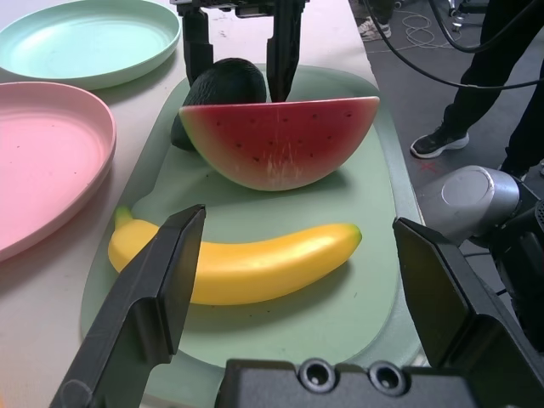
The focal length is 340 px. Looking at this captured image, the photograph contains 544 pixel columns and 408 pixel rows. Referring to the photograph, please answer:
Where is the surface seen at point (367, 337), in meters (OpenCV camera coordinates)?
(0.051, 0.070, 0.178)

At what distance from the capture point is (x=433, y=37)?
2.016 metres

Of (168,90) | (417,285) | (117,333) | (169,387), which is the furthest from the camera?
(168,90)

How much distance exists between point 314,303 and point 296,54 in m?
0.177

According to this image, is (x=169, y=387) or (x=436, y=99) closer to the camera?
(x=169, y=387)

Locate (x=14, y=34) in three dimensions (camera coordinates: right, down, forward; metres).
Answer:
(-0.281, -0.188, 0.365)

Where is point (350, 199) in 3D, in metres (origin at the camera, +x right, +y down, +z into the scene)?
(0.056, -0.005, 0.240)

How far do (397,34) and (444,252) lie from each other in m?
2.371

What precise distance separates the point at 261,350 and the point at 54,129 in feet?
0.828

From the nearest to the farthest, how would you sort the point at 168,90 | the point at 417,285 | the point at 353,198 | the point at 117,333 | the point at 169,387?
1. the point at 117,333
2. the point at 417,285
3. the point at 169,387
4. the point at 353,198
5. the point at 168,90

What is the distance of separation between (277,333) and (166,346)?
0.101 meters

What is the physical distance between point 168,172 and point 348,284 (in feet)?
0.514

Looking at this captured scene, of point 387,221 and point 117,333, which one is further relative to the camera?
point 387,221

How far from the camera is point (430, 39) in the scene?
200.4cm

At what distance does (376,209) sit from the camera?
0.233m

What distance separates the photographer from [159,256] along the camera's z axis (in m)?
0.090

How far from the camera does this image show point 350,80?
0.344 m

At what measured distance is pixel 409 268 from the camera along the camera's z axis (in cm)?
11.2

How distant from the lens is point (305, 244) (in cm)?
17.9

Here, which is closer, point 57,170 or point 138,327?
point 138,327

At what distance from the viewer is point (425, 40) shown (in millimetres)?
2001

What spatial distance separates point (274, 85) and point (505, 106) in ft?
5.722

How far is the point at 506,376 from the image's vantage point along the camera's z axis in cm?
7.3
